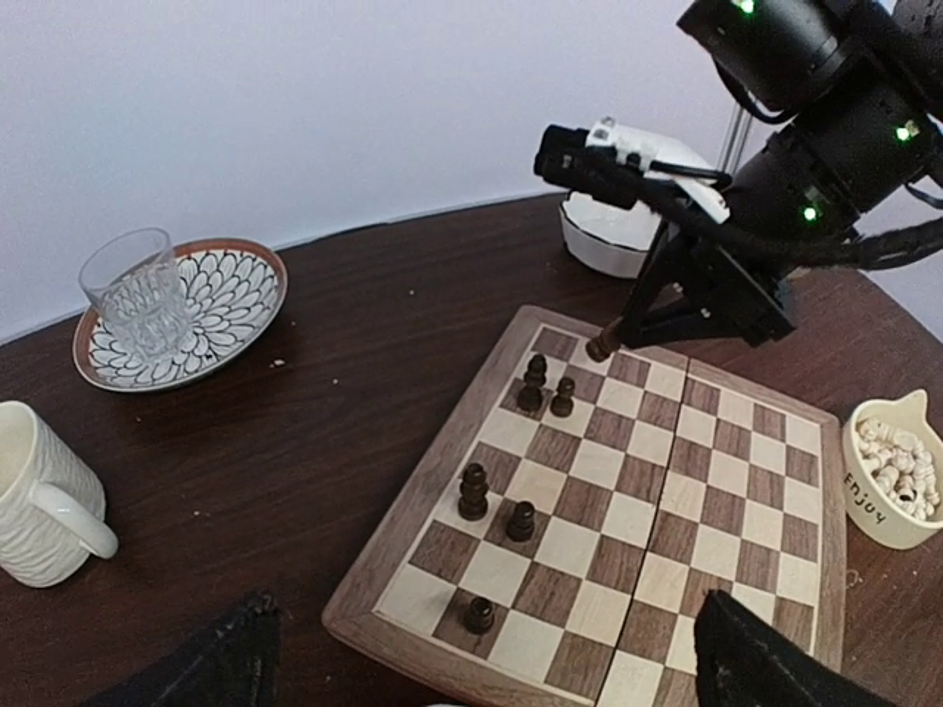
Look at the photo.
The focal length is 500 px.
### fingertips to the dark pawn at (x=473, y=492) under 11 cm?
No

### What is the projected distance from the fingertips to the board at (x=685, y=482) along the approach direction? Reply in plain English.
About 17.5 cm, forward only.

### How far must the jaws travel forward to reach the level of the small white bowl at (x=881, y=522)? Reply in plain English.
Looks like 14.3 cm.

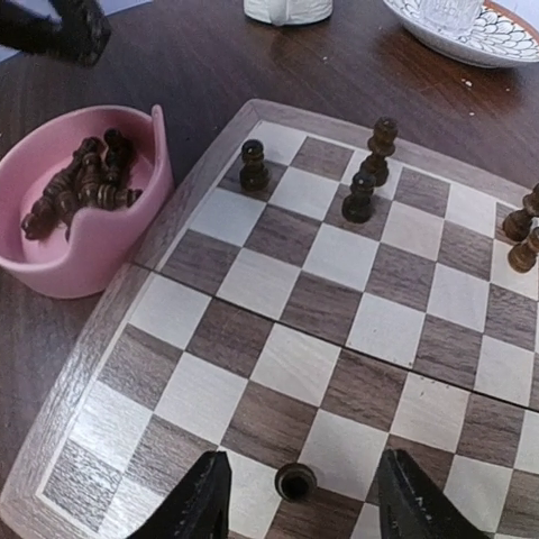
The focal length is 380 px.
### fingertips to the pink bowl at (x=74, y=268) under 30 cm?
Yes

### What is the projected distance from the fingertips to the dark pawn at (x=358, y=202) along the approach direction? Reply in plain English.
About 11.7 cm, forward only.

### How far must the jaws travel forward to reach the level of the white mug? Reply in plain English.
Looks like 32.1 cm.

